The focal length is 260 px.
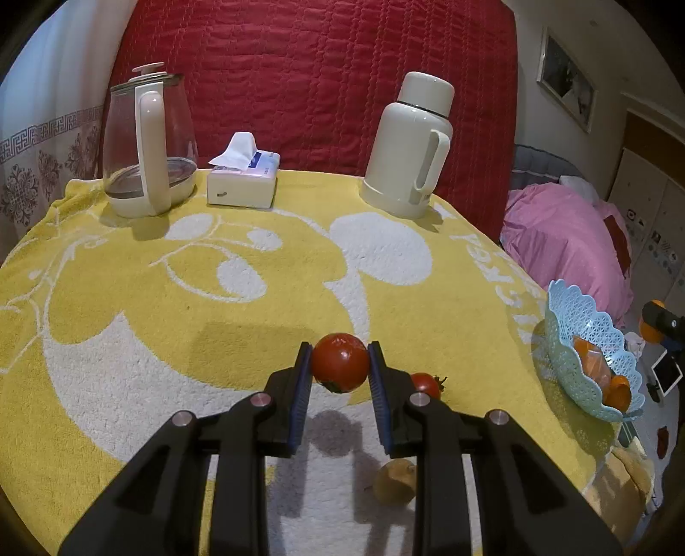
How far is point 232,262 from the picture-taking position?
0.241 m

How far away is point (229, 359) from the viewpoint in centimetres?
16.8

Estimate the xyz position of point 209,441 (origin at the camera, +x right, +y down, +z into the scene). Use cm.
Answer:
(-3.9, 4.8, 6.1)

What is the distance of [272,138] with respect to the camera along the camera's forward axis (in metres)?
0.742

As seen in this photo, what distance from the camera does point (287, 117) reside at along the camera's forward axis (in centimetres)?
72.3

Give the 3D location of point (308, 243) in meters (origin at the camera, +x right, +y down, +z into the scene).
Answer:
(-0.035, -0.044, 0.291)

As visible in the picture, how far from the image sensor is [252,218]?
312mm

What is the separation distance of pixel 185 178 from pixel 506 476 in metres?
0.410

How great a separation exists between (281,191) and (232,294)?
0.239m

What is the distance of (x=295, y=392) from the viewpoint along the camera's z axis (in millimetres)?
83

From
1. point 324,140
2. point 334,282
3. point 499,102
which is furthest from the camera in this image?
point 499,102

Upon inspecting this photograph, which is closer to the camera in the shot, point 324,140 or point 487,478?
point 487,478

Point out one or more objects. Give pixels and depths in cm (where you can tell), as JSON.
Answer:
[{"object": "small brownish fruit", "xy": [394, 474], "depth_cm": 11.0}, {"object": "tissue box", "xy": [243, 179], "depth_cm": 31.3}, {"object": "basket", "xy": [569, 342]}, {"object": "pink blanket", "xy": [565, 243], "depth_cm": 85.5}, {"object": "red tomato", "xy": [340, 361], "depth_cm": 11.1}, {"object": "cream thermos", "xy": [411, 145], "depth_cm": 35.2}]

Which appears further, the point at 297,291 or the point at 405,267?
the point at 405,267

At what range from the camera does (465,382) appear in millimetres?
192

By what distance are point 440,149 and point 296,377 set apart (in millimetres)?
359

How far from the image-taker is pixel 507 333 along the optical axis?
25.0cm

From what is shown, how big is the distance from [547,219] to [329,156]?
114.4 cm
